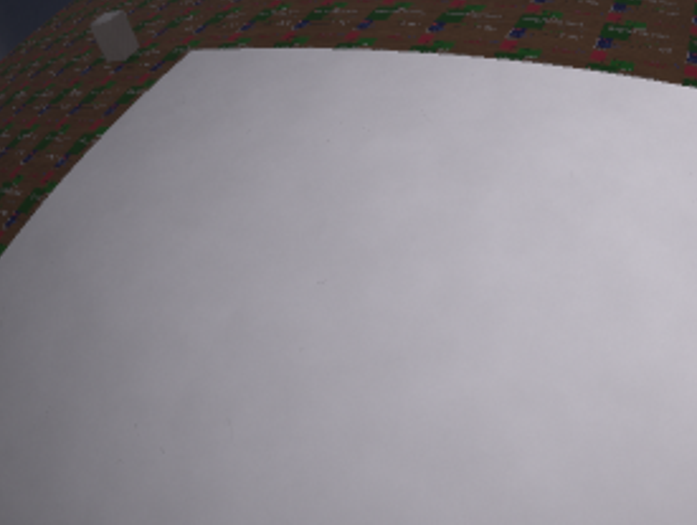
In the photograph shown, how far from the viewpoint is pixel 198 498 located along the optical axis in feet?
0.927

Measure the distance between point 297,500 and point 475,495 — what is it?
87 mm

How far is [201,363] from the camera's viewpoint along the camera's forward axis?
0.339m

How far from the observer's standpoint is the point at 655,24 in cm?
174.7

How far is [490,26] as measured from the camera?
1941mm

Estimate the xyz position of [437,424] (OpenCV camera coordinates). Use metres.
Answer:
(0.041, 0.079, 0.270)

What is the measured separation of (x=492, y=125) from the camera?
40.7 centimetres

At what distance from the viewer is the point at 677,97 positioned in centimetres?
38.1

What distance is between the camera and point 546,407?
25.8 cm

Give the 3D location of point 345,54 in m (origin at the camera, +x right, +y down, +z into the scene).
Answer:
(-0.010, -0.199, 0.537)

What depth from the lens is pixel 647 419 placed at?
0.777 feet

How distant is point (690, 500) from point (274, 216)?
1.028 feet

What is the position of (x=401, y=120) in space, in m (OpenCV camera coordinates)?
(0.038, -0.110, 0.439)

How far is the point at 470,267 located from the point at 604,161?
126 millimetres

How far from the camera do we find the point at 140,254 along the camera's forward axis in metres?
0.424
